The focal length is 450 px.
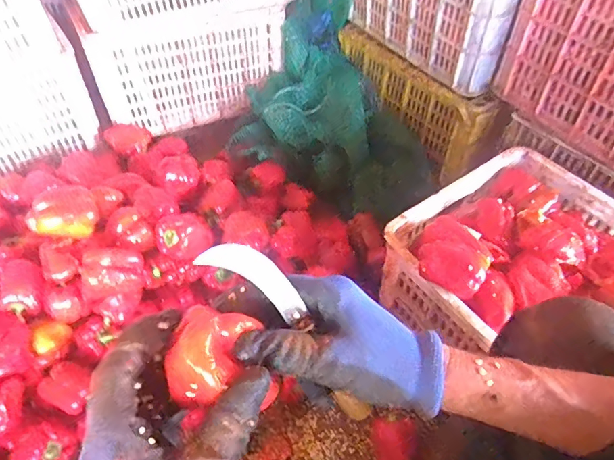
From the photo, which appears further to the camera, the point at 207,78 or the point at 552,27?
the point at 207,78

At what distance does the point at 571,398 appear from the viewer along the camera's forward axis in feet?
0.97

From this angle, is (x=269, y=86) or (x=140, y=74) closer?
(x=140, y=74)

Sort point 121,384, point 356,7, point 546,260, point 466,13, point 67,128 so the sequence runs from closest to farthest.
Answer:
point 121,384
point 546,260
point 466,13
point 67,128
point 356,7

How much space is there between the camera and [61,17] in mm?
1334

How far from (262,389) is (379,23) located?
1171 millimetres

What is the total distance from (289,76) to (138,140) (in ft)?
1.50

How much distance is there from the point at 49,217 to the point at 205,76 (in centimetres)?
65.9

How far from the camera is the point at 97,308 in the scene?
2.777 ft

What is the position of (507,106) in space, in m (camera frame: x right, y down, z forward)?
(0.434, -0.268, 0.982)

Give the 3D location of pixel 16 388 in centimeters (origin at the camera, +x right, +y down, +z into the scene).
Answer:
(-47.9, 26.2, 74.4)

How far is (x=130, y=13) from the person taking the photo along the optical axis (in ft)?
3.64

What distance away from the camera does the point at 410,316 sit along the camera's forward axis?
814mm

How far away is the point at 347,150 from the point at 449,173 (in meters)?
0.27

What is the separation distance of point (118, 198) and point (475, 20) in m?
0.82

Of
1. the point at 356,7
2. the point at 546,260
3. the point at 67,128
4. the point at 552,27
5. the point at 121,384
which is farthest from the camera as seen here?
the point at 356,7

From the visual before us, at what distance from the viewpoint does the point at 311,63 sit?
4.162 ft

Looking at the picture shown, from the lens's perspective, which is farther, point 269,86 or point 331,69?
point 269,86

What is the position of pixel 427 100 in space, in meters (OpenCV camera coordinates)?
(0.304, -0.329, 1.147)

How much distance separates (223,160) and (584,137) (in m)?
0.85

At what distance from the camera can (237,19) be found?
48.07 inches

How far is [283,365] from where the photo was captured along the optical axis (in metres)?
0.28

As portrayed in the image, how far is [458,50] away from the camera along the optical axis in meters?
1.01
